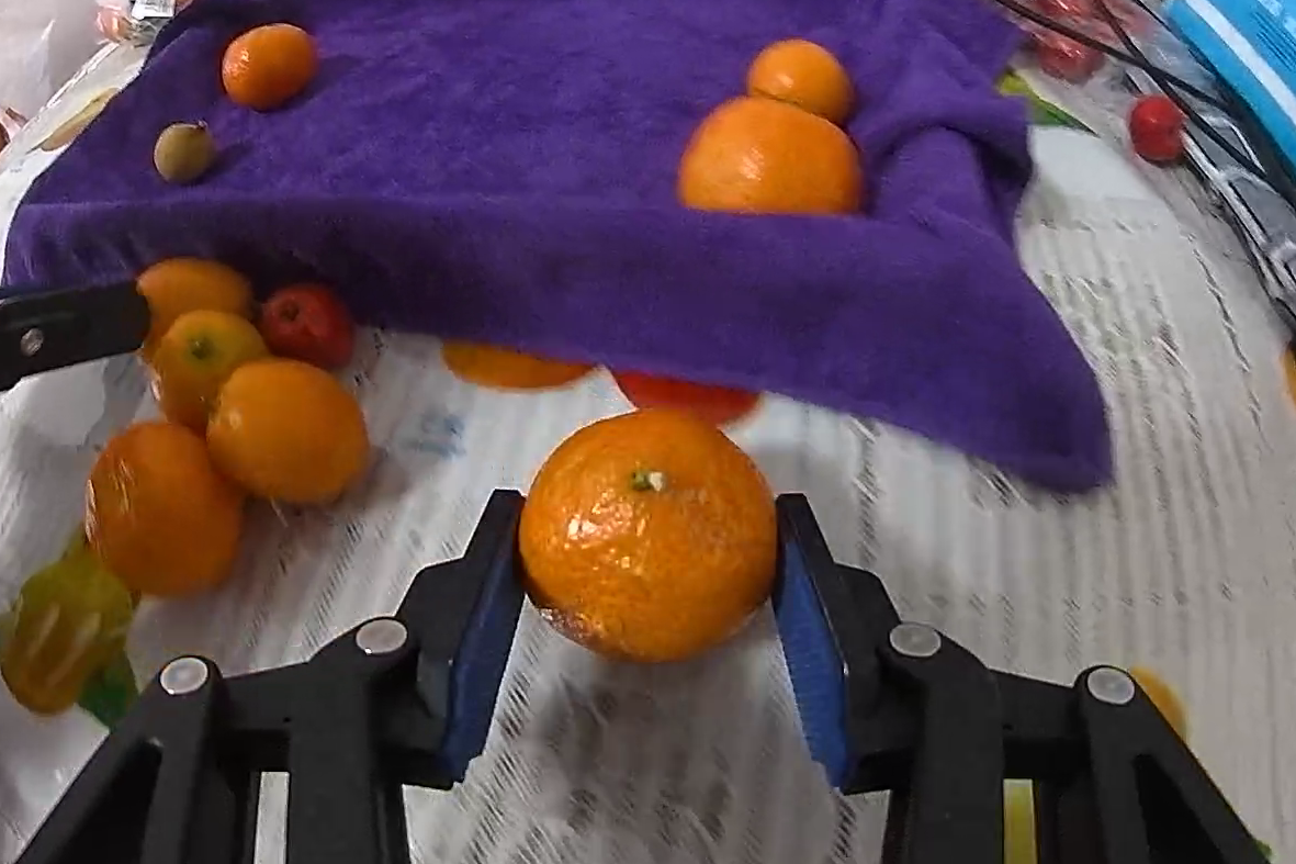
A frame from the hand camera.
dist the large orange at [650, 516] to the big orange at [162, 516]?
about 4.0 inches
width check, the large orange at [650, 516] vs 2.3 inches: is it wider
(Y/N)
N
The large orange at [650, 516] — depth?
about 3.8 inches
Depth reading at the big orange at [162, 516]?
about 4.3 inches
